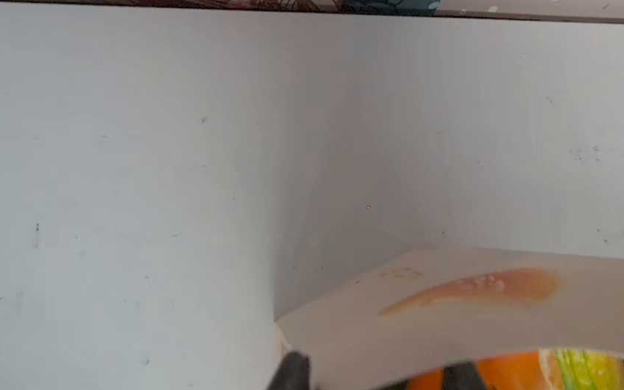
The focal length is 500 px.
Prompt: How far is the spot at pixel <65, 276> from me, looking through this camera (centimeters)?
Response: about 33.7 cm

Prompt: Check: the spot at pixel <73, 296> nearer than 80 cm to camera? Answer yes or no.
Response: yes

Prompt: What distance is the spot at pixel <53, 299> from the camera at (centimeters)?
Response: about 33.5 cm

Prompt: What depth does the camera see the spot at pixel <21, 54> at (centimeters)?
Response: about 35.4 cm

